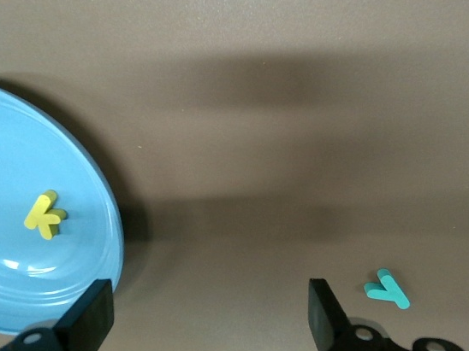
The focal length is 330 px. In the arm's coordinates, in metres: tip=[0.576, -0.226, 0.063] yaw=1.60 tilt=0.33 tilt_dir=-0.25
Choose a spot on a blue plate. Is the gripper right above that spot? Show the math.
Blue plate: pixel (7, 295)
Where the gripper would land: (226, 212)
Offset right in the picture ≈ -0.175 m
Offset up in the picture ≈ -0.076 m
Picture right, in the arm's axes = (cos(yaw), sin(yaw)) = (cos(1.60), sin(1.60)) = (-0.029, 1.000)
Picture up, in the arm's axes = (-sin(yaw), cos(yaw)) = (-1.000, -0.029)
Move = offset right × picture right + offset up × picture up = -0.175 × (-0.029, 1.000) + (-0.076) × (-1.000, -0.029) = (0.081, -0.173) m
Target = tip + move = (0.576, -0.226) + (0.081, -0.173) = (0.657, -0.399) m
Distance to move = √(0.081² + (-0.173)²) = 0.191 m
Lined up (within 0.02 m)? 0.191 ≥ 0.02, so no
